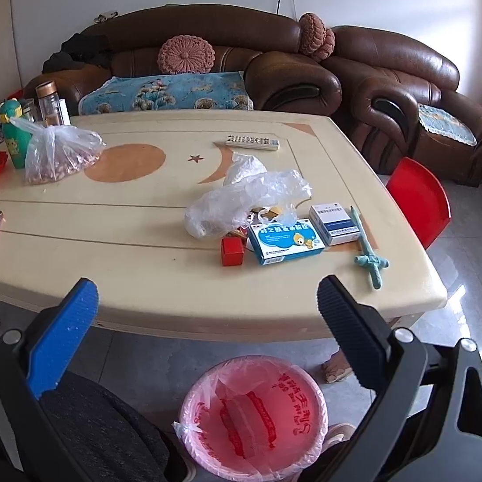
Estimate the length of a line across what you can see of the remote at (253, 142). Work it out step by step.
True size ≈ 13.9 cm
Edges: (225, 140), (278, 145)
Size in pixels = √((278 − 225)² + (145 − 140)²) = 53 px
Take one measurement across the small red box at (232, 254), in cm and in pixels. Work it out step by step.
True size ≈ 4.2 cm
Edges: (232, 236), (232, 265)
Size in pixels = 265 − 236 = 29 px
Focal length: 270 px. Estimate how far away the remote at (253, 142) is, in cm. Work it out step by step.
Depth = focal length × true size ÷ size in pixels = 270 × 13.9 ÷ 53 = 70.8 cm
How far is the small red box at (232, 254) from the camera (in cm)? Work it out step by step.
Depth = focal length × true size ÷ size in pixels = 270 × 4.2 ÷ 29 = 39.1 cm
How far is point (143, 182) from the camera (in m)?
0.57
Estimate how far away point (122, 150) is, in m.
0.70
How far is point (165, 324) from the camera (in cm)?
33.9
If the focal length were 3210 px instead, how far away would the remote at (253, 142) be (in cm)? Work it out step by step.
Depth = focal length × true size ÷ size in pixels = 3210 × 13.9 ÷ 53 = 841.9 cm
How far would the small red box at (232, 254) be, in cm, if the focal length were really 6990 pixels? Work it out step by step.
Depth = focal length × true size ÷ size in pixels = 6990 × 4.2 ÷ 29 = 1012.3 cm
